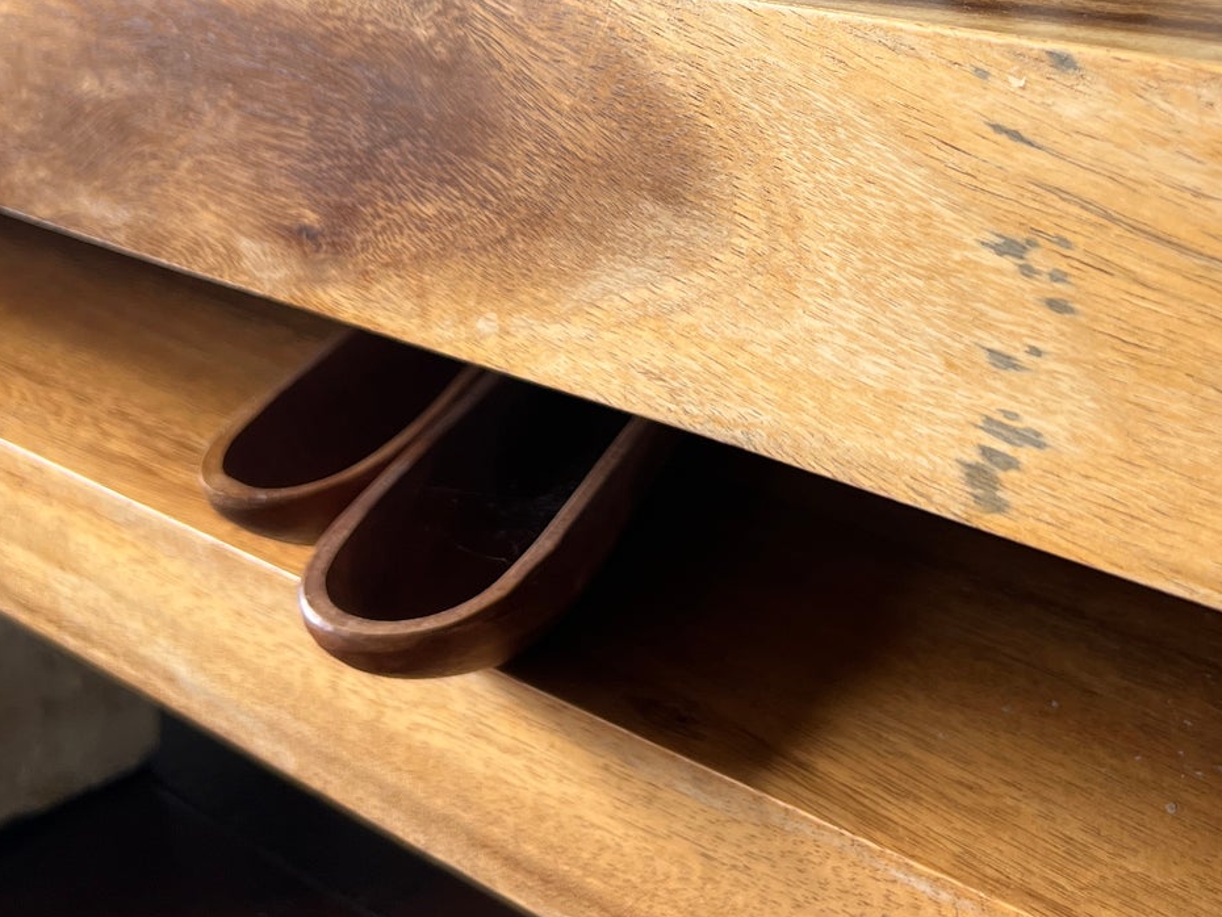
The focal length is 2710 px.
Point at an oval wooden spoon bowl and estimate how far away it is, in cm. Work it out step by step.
Position in the image: (476, 531)
Endpoints: (327, 649), (626, 417)
Apparent size = sqrt((626 - 327)**2 + (649 - 417)**2) = 378 px
Physical size ~ 8.4 cm
Depth = focal length * physical size / apparent size = 2710 * 8.4 / 378 = 60.2 cm
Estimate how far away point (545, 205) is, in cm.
51.3
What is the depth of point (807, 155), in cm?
47.3
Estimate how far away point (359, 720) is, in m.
0.584
